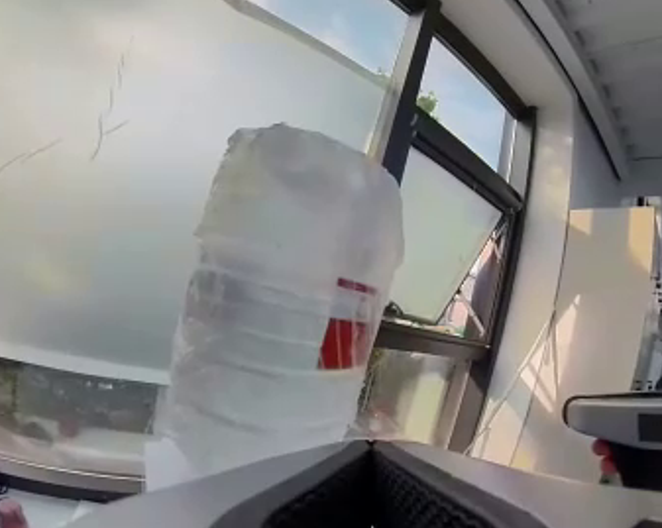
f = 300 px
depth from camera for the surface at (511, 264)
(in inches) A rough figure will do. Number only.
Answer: 55
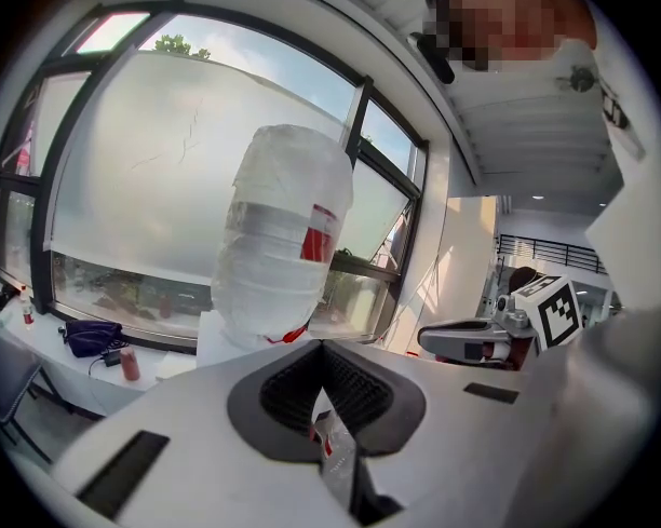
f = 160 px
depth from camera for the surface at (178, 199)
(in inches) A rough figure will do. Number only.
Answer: 22
